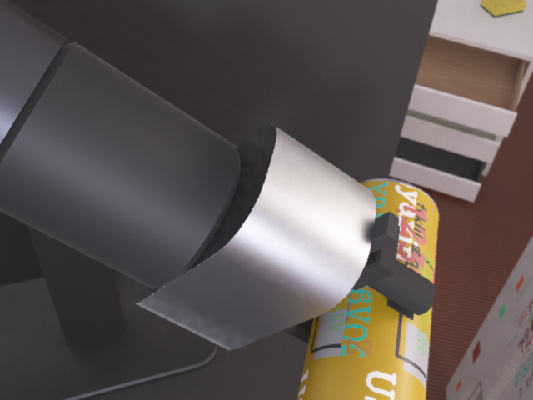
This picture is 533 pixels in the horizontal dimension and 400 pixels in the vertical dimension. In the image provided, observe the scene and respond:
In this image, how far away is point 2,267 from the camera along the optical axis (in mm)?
529

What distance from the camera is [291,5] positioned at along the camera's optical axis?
1.427 ft

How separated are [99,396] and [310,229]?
0.42 meters

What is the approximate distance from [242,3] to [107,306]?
0.30 m

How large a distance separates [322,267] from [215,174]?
0.169 feet

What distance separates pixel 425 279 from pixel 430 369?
1.29m

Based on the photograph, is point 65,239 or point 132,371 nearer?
point 65,239

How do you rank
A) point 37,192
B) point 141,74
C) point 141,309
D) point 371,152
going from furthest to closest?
point 141,309 → point 371,152 → point 141,74 → point 37,192

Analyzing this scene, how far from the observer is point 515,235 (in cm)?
176.6

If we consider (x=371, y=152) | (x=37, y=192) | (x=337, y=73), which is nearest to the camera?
(x=37, y=192)

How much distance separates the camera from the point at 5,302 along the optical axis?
0.62 metres

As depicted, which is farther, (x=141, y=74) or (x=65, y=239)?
(x=141, y=74)

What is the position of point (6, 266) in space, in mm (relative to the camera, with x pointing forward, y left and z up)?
(530, 218, -55)

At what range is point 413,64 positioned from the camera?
512 mm

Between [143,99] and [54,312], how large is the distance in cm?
44.7

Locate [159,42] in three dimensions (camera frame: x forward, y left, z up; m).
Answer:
(0.423, 0.071, 0.105)

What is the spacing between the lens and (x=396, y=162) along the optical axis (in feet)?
6.03

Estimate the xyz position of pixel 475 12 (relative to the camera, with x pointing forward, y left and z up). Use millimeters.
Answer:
(1749, -579, 517)

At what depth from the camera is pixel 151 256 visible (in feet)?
0.75

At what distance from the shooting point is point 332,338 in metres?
0.27

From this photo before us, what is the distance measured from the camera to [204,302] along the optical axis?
0.25 m

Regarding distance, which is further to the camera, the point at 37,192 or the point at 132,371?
the point at 132,371

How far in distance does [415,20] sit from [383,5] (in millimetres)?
34
